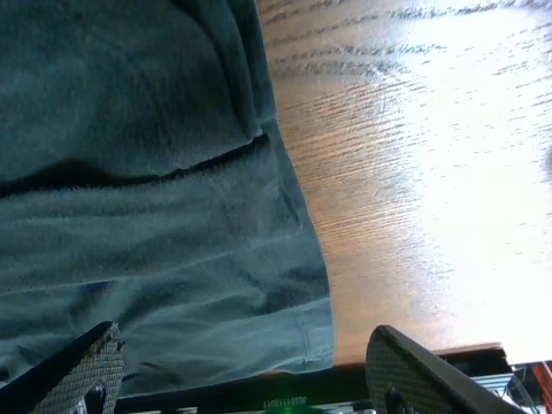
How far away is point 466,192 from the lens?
0.526 ft

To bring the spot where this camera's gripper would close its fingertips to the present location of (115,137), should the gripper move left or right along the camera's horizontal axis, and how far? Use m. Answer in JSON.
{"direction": "left", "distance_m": 0.045}

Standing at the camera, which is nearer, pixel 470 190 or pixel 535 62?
pixel 535 62

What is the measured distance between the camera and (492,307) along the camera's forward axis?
0.857ft

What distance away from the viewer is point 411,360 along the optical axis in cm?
7.7

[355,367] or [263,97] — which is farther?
[355,367]

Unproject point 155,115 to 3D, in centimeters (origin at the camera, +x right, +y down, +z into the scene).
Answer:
(-3.8, -2.9, 11.5)

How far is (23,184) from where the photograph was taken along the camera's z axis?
0.133 metres

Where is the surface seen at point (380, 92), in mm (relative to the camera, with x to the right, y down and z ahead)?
(32, -35, 118)

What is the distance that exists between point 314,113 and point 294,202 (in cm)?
4.4

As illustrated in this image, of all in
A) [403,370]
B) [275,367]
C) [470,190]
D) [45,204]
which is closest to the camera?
[403,370]

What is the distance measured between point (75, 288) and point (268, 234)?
10.9cm

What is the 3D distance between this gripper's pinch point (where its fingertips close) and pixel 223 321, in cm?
14.1

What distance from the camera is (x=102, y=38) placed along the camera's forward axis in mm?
95

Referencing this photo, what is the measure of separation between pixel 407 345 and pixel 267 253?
0.336 feet

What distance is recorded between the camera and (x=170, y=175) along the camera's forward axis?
0.135 m

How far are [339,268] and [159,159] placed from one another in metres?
0.117

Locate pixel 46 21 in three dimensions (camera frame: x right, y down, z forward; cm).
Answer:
(-5.9, -4.8, 9.0)

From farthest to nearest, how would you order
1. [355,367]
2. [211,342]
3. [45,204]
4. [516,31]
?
[355,367]
[211,342]
[45,204]
[516,31]

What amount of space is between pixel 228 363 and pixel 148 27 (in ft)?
0.855

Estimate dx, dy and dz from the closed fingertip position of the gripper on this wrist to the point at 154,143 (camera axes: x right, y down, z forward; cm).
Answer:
(-3.3, -5.6, 2.9)

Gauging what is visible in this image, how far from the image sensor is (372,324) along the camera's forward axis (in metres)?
0.272

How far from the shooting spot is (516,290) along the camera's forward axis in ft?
0.792

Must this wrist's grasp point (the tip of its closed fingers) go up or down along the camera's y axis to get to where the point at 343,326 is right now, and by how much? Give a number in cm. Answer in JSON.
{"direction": "down", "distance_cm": 5.0}

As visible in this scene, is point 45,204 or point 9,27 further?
point 45,204

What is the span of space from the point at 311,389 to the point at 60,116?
33.5 cm

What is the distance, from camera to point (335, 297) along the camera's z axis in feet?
0.758
